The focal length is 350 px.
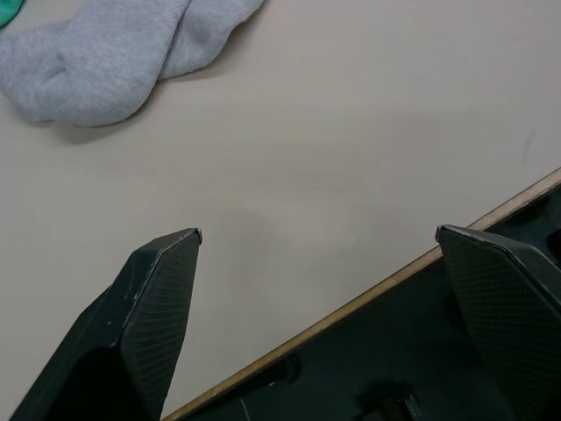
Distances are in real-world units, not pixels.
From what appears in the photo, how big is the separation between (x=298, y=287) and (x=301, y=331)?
0.016m

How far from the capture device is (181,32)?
7.67 inches

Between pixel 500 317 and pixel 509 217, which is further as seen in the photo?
pixel 509 217

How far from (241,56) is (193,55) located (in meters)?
0.026

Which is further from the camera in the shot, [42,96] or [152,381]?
[42,96]

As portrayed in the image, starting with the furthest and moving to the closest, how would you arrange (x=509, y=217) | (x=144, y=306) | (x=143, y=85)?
(x=143, y=85)
(x=509, y=217)
(x=144, y=306)

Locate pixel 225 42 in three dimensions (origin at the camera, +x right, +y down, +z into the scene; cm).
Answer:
(-3.0, -9.2, 18.9)

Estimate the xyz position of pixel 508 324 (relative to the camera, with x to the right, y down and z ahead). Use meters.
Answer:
(0.045, 0.023, 0.068)

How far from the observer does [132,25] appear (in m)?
0.208

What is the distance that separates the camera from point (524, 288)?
0.210 feet

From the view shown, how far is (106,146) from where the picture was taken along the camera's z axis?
0.189 meters

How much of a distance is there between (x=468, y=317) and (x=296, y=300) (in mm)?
59

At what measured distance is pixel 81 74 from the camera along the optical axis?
20.2 centimetres

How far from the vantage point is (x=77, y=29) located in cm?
21.4

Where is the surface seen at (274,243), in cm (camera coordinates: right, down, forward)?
(-0.2, 1.3, 13.6)

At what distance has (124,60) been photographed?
0.195m

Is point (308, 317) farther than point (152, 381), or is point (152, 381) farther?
point (308, 317)

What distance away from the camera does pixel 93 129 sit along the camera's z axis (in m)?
0.197

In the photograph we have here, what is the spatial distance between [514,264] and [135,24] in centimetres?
23.1

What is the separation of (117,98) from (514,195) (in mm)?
192

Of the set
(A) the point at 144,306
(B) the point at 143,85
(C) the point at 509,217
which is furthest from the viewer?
(B) the point at 143,85

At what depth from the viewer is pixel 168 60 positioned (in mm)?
189

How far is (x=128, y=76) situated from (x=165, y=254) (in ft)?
0.505
